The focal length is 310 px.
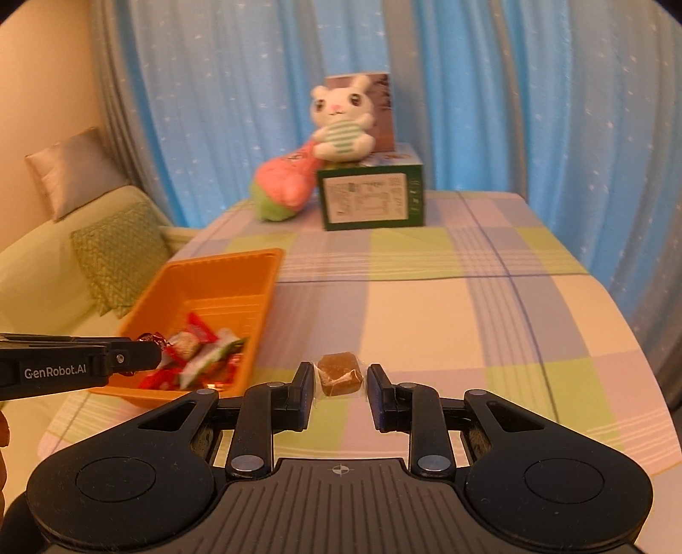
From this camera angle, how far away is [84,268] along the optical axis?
1016 millimetres

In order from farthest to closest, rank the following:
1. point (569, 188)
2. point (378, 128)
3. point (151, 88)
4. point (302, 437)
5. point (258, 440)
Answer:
point (151, 88)
point (569, 188)
point (378, 128)
point (302, 437)
point (258, 440)

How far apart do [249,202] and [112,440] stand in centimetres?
89.1

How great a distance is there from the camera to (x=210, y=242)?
67.9cm

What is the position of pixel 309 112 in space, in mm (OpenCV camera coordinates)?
(-97, -586, 906)

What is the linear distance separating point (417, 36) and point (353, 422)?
2.702 ft

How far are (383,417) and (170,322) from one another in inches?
17.70

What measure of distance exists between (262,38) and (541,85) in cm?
81.9

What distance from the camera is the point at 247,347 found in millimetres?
310

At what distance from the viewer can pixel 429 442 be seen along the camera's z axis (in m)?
0.065

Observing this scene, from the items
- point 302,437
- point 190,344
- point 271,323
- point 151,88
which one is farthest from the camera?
point 151,88

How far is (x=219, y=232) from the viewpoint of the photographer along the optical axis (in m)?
0.722

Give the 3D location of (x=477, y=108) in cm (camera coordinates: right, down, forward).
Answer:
(38.0, -51.6, 71.2)

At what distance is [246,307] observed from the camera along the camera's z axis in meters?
0.470

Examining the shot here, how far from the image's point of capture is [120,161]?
49.99 inches

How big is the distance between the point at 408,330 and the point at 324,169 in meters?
0.354

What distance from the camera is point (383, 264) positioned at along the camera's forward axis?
51.5cm

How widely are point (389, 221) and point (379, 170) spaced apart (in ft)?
0.341

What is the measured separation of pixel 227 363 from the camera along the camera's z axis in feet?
1.191

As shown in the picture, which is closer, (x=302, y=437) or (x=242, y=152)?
(x=302, y=437)

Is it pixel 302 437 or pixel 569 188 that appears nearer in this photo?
pixel 302 437

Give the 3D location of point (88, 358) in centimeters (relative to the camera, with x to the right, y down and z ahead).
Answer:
(-11.5, 2.9, 11.0)

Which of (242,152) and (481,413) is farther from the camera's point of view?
(242,152)
